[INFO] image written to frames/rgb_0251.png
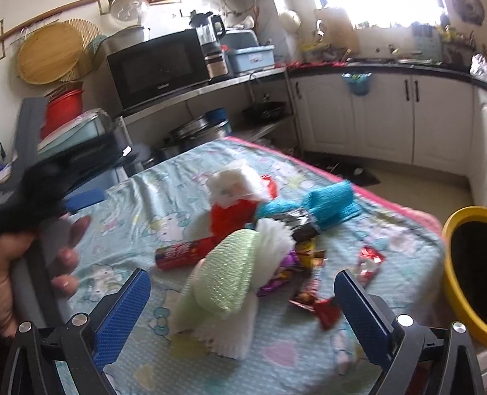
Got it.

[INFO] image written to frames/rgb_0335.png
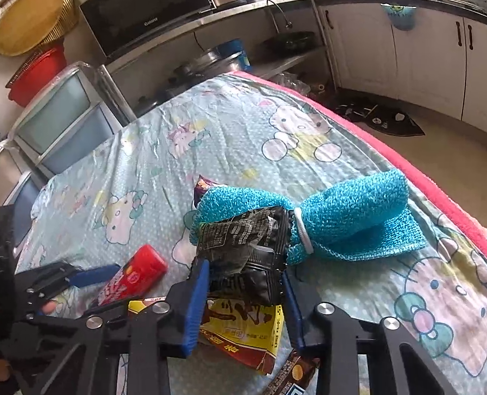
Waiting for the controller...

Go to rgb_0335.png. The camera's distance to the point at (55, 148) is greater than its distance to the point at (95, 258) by 33 centimetres.
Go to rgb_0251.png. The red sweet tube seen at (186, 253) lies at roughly 30 centimetres from the camera.
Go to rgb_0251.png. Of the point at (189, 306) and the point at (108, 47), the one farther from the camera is the point at (108, 47).
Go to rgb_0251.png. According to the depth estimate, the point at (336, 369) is 14 centimetres from the camera.
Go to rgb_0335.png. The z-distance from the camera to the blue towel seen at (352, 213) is 12 centimetres.
